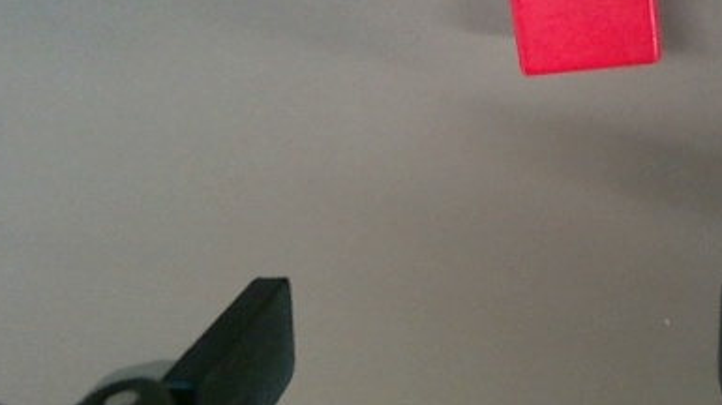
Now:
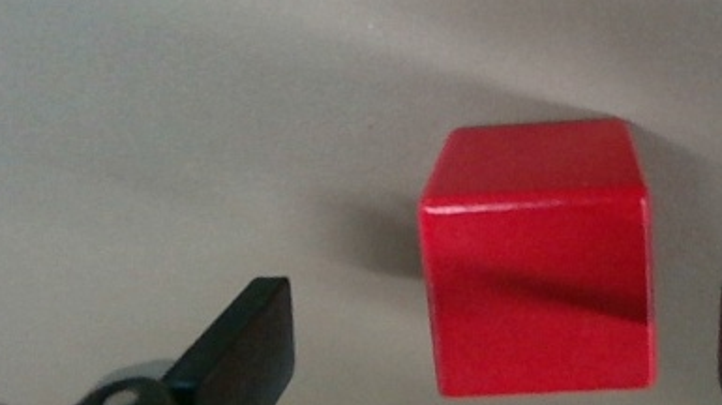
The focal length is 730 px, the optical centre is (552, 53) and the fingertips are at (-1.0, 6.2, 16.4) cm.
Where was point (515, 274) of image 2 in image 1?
out of view
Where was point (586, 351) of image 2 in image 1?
[612, 35]
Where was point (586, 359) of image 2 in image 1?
[612, 41]
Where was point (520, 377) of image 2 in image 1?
[572, 57]
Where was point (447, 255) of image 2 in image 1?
out of view
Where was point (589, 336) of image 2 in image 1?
[614, 25]
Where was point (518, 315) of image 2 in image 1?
[568, 12]
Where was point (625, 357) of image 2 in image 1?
[638, 39]
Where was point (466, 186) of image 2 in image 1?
out of view
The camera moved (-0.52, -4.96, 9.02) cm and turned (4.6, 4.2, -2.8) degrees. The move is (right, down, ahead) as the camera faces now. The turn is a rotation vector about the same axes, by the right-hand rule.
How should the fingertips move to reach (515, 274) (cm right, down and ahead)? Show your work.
Match in image 1: out of view, so can't triangulate
Depth ≈ 15.2 cm
Right of the camera = (x - centre x) * depth / focal length = (515 - 552) * 15.2 / 730 = -0.8 cm
Down from the camera = (y - centre y) * depth / focal length = (274 - 53) * 15.2 / 730 = 4.6 cm
From the fingertips = (right, down, depth) - fingertips = (-0.8, 4.6, 15.2) - (-1.0, 6.2, 16.4) = (0.2, -1.6, -1.2) cm
Between the fingers? maybe
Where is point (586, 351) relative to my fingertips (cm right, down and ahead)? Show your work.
Match in image 1: (612, 35)
Lens distortion: small
Corrected for the turn = (612, 35) rotated by (-4.6, -4.2, 2.8) degrees = (558, 95)
Disparity in y = 95 - 351 = -256 px
Pixels from centre = 95 - 53 = 42 px
Depth = (focal length * move down - pixels from centre * move ahead) / disparity = (730 * (-4.96) - 42 * 9.02) / (-256) = (-3620.8 - 378.84) / (-256) = -3999.64 / (-256) = 15.6 cm
Right of the camera = (x - centre x) * depth / focal length = (586 - 552) * 15.6 / 730 = 0.7 cm
Down from the camera = (y - centre y) * depth / focal length = (351 - 53) * 15.6 / 730 = 6.4 cm
From the fingertips = (right, down, depth) - fingertips = (0.7, 6.4, 15.6) - (-1.0, 6.2, 16.4) = (1.7, 0.2, -0.8) cm
Between the fingers? yes
